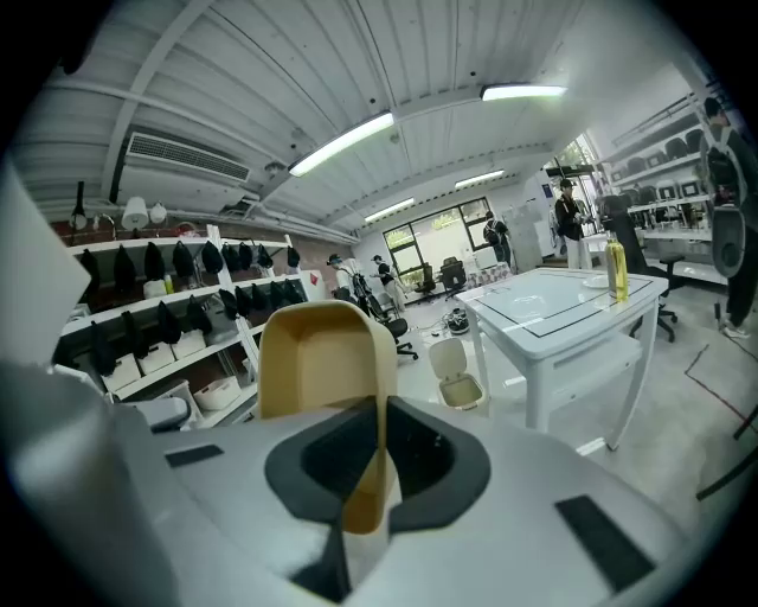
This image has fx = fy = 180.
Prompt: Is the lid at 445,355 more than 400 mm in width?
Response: No

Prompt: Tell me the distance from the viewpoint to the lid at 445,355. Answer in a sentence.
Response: It's roughly 916 mm from the lens.

